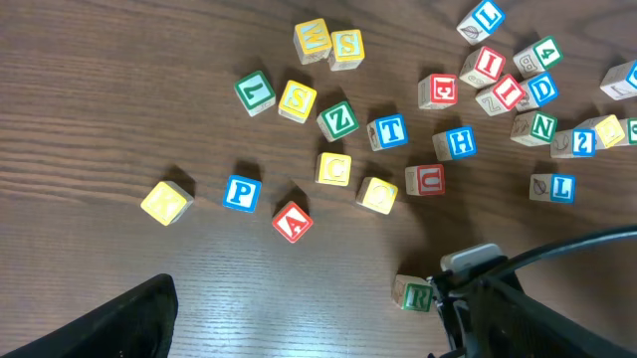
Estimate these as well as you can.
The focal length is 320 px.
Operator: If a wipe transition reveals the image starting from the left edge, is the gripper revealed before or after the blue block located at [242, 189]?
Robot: after
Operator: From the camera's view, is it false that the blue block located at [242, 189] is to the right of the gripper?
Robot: yes
